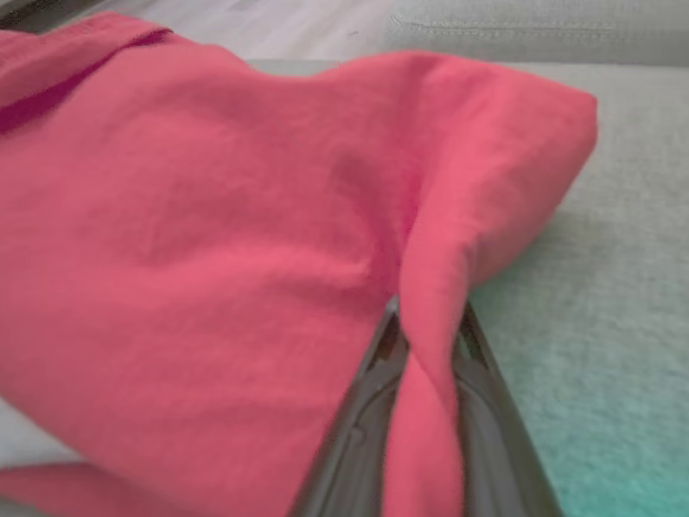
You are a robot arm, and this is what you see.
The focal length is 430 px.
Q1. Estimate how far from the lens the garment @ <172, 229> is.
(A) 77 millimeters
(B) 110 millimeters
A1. (B)

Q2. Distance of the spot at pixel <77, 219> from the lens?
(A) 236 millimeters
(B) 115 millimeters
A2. (B)

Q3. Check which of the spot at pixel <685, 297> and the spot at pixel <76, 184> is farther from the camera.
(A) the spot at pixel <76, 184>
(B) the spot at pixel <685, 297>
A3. (A)

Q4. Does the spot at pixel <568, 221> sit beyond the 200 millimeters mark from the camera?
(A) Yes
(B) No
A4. (B)

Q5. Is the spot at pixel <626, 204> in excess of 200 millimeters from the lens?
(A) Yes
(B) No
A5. (B)

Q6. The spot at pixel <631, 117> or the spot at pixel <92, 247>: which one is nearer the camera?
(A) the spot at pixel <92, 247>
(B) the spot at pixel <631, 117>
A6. (A)

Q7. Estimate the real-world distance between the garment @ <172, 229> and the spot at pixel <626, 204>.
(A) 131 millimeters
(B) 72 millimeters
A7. (A)

